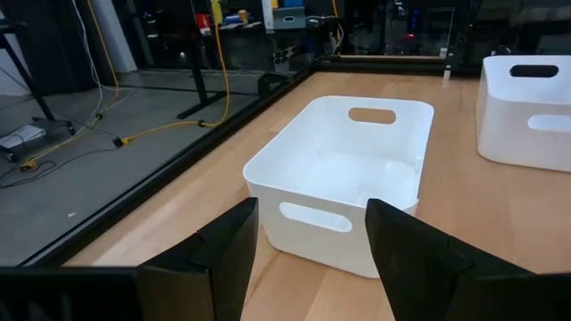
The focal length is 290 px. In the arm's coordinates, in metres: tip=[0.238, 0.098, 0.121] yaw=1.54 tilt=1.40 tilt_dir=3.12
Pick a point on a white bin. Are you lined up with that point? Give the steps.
White bin: pixel (343, 178)
Going straight down, the gripper lands: below the picture
Offset right in the picture ≈ 0.049 m
Offset up in the picture ≈ 0.211 m
Picture right, in the arm's axes = (cos(yaw), sin(yaw)) = (cos(1.54), sin(1.54)) = (0.031, 1.000)
Picture up, in the arm's axes = (-sin(yaw), cos(yaw)) = (-1.000, 0.031)
Move = offset right * picture right + offset up * picture up = 0.049 * (0.031, 1.000) + 0.211 * (-1.000, 0.031) = (-0.209, 0.056) m
Target = tip + move = (0.238, 0.098) + (-0.209, 0.056) = (0.029, 0.154) m
Distance to move = sqrt((-0.209)^2 + 0.056^2) = 0.216 m
Lined up (within 0.02 m)? 0.216 >= 0.02, so no
